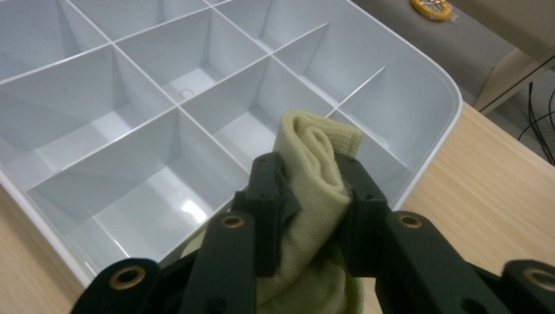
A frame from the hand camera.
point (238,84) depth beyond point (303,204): 11.7 centimetres
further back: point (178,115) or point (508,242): Point (508,242)
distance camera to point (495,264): 23.0 centimetres
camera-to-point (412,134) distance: 22.8 centimetres
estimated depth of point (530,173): 29.5 centimetres
